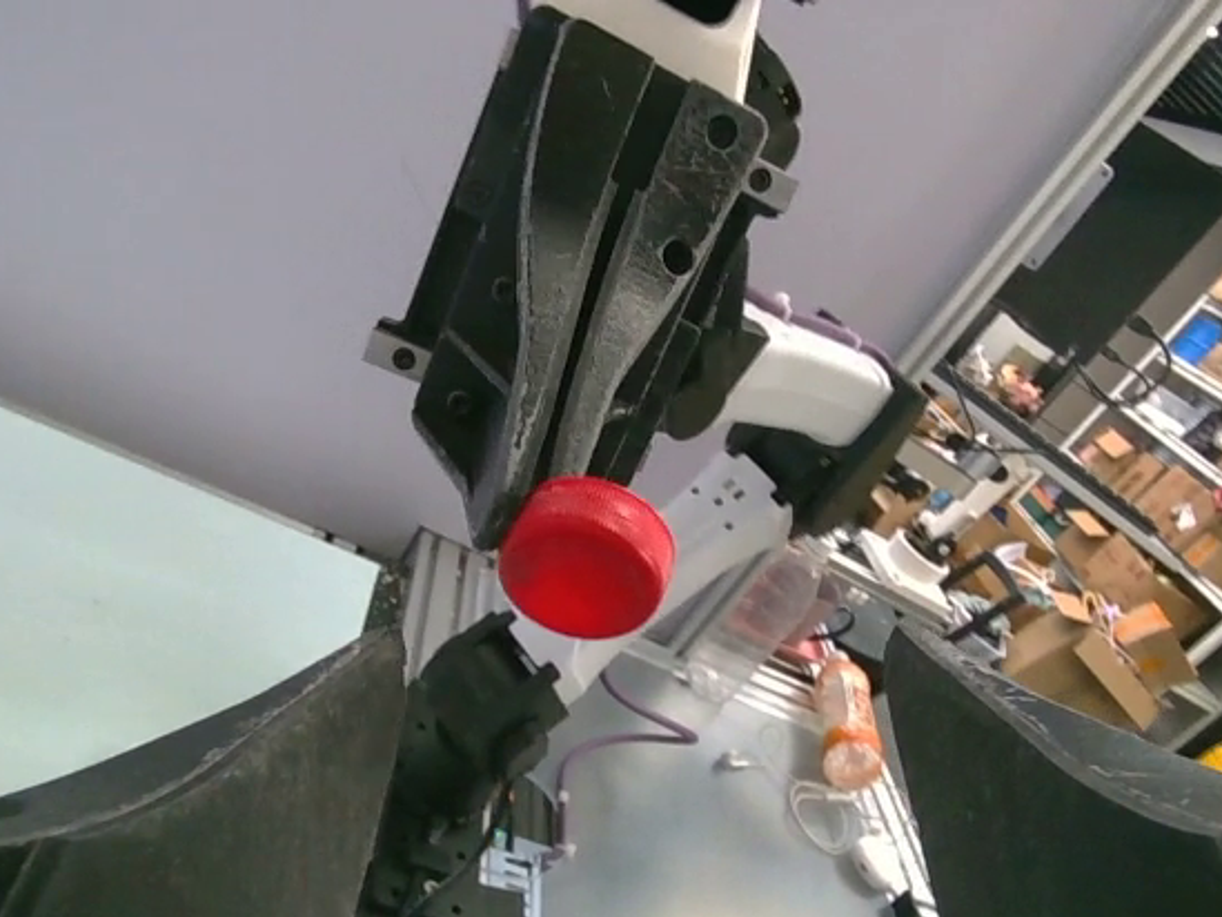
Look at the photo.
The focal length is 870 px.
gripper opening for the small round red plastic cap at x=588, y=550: 0.029 m
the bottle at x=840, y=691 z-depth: 0.987 m
